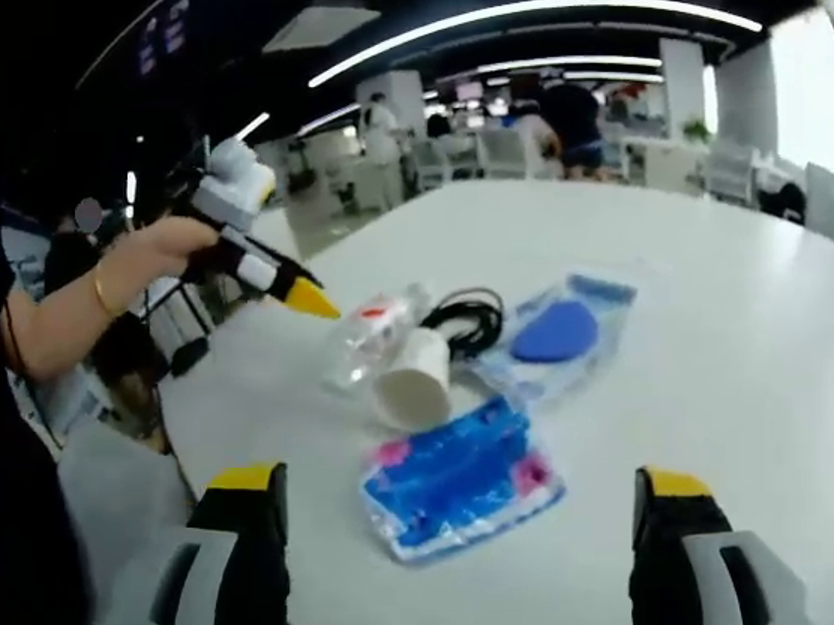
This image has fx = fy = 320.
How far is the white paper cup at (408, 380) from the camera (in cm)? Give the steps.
Actual size ≈ 5.8 cm
Edge pixels: (375, 381), (447, 379)
Size in pixels = √((447 - 375)² + (381 - 379)²) = 72 px
Depth = focal length · actual size / size in pixels = 320 · 5.8 / 72 = 25.8 cm
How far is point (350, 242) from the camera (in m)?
0.753
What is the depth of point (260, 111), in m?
3.818
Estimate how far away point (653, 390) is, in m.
0.255
